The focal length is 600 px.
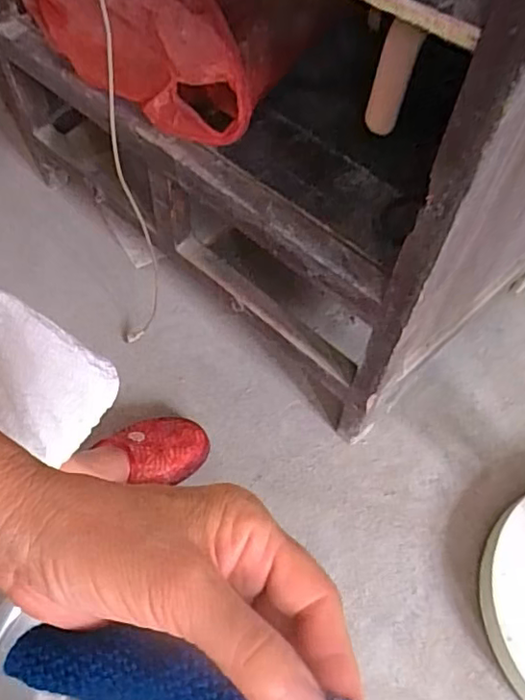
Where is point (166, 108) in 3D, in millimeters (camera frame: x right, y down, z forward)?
(-100, -237, 619)

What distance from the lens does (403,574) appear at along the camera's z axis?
2.189 ft

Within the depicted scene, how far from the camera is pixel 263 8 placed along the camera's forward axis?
1.905 ft

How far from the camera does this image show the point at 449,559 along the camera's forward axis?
0.681 m

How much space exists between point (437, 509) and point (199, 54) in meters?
0.536

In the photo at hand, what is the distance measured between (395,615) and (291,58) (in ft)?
1.861

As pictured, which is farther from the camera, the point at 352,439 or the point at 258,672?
the point at 352,439

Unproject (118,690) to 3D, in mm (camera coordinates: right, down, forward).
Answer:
(-51, 121, 194)

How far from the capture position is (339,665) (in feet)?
0.621

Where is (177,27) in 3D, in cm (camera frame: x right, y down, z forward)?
(-7.8, -27.5, 54.6)

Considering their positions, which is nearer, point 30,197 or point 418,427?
point 418,427

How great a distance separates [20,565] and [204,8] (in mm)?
519

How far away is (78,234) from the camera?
923mm

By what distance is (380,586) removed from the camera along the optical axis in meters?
0.658

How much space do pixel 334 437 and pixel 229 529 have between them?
1.815 ft

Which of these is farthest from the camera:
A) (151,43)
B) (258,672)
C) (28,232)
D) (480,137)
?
(28,232)

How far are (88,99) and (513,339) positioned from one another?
0.608 m

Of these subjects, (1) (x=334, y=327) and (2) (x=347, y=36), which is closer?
(2) (x=347, y=36)

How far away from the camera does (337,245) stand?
1.851ft

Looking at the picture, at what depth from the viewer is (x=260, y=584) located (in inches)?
8.01

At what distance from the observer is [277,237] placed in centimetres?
57.5

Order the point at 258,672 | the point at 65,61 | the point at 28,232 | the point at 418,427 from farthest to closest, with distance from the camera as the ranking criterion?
the point at 28,232, the point at 418,427, the point at 65,61, the point at 258,672

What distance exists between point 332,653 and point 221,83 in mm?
496
